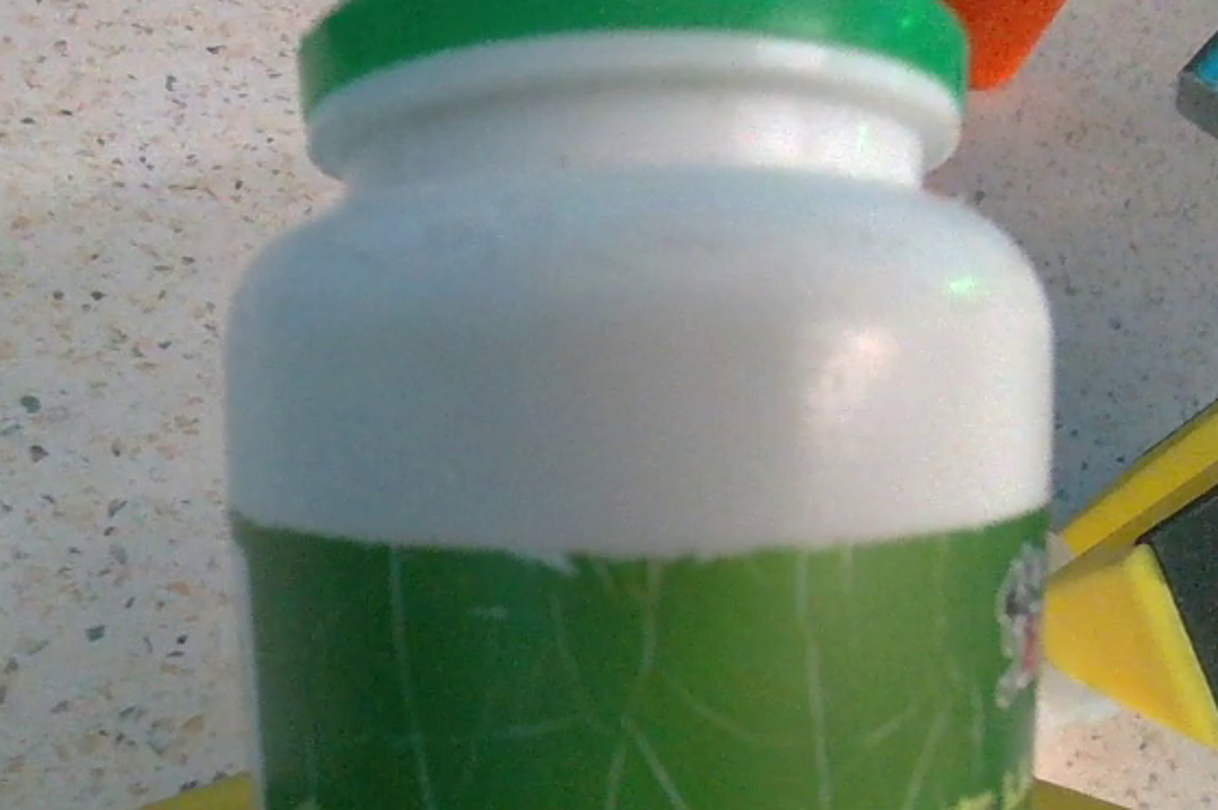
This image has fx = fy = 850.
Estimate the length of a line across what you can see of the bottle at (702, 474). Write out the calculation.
Real span ≈ 5.0 cm
Edges: (229, 474), (1049, 474)
Apparent span = 1049 - 229 = 820 px
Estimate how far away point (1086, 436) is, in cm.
23.7
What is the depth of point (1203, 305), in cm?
28.2
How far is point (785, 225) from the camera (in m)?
0.04
